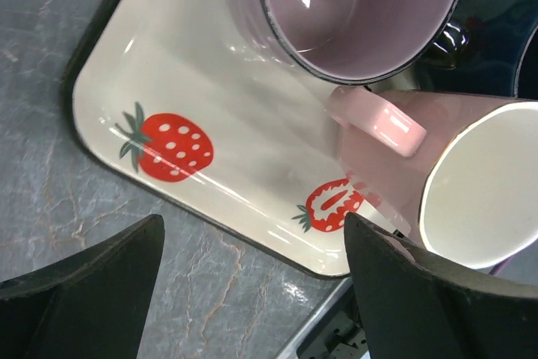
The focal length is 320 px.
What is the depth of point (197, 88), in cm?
20.7
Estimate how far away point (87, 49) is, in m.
0.176
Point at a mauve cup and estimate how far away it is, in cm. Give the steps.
Position in the image: (353, 40)
Edges: (249, 42), (466, 42)
Span in the image = 466 − 249 = 217 px
Real span ≈ 11.9 cm
Depth = focal length × real span / span in the image = 320 × 11.9 / 217 = 17.5 cm
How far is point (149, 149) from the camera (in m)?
0.214
